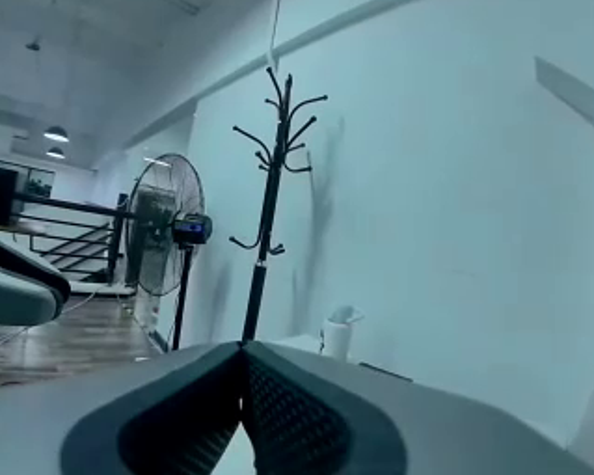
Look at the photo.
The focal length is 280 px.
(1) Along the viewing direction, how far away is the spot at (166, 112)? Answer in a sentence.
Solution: From where the picture was taken, the spot at (166, 112) is about 2.44 m away.
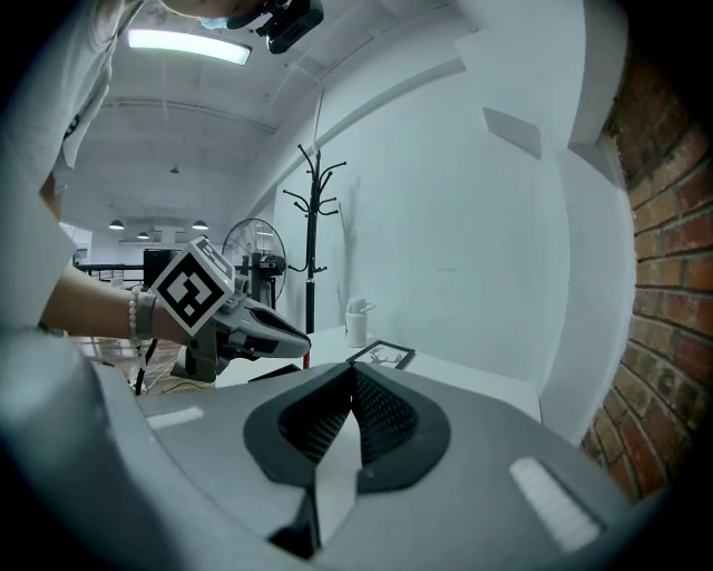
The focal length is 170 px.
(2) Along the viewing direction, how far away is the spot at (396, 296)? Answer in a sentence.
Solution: From where the picture was taken, the spot at (396, 296) is about 0.75 m away.
